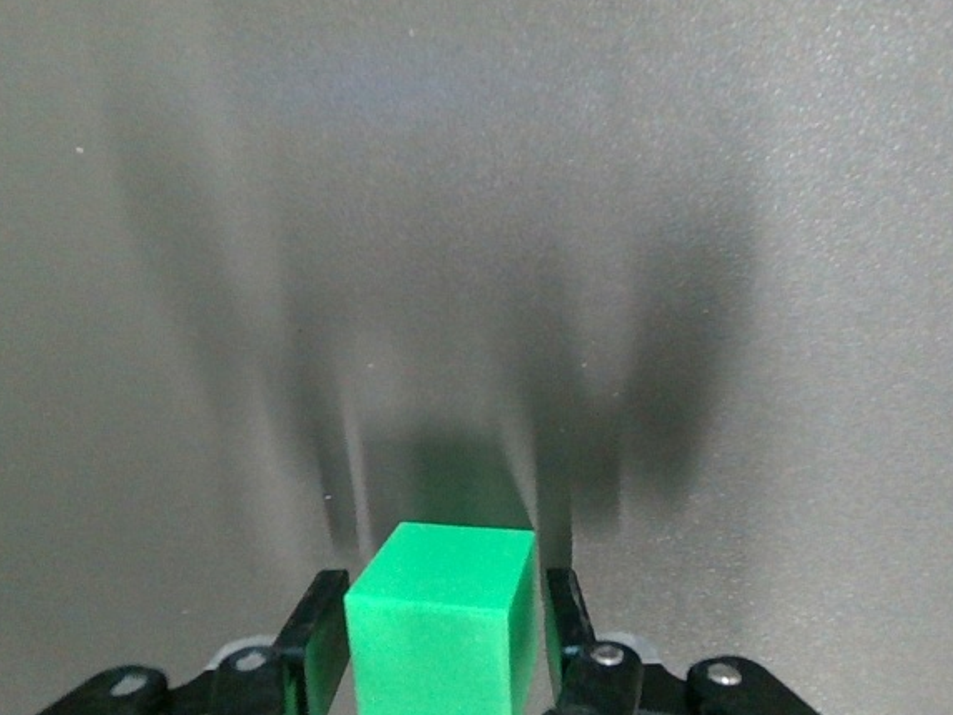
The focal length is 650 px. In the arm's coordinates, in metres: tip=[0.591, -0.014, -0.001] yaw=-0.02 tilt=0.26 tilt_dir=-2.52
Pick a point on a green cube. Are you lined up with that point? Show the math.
Green cube: at (443, 634)
Spot straight below the gripper: (447, 631)
Offset right in the image ≈ 0.008 m
Offset up in the image ≈ 0.021 m
Image right, in the arm's axes = (cos(yaw), sin(yaw)) = (cos(-0.02), sin(-0.02)) = (1.000, -0.020)
Image up, in the arm's axes = (-sin(yaw), cos(yaw)) = (0.020, 1.000)
Move = offset right × image right + offset up × image up = 0.008 × (1.000, -0.020) + 0.021 × (0.020, 1.000) = (0.008, 0.021) m
Target = tip + move = (0.591, -0.014) + (0.008, 0.021) = (0.599, 0.007) m
Length of the move = √(0.008² + 0.021²) = 0.022 m
Lined up (within 0.02 m)? 0.022 ≥ 0.02, so no
